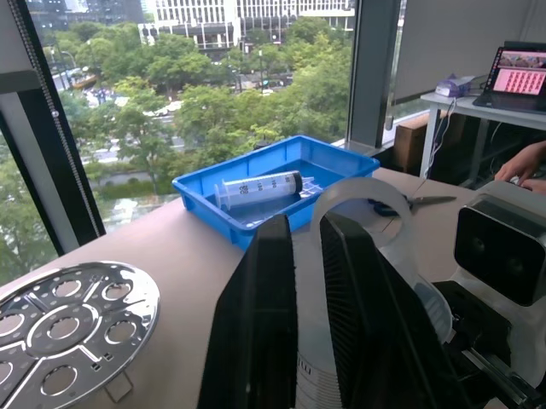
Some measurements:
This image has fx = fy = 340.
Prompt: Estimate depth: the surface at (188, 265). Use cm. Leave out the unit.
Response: 49.6

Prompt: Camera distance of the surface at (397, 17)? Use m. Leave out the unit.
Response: 1.066

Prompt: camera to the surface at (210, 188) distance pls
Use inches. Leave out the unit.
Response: 26.0

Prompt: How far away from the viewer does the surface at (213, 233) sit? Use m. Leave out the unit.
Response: 0.561

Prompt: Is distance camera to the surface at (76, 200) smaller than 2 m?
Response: Yes.

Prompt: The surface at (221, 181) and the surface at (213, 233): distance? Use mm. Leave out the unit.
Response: 106

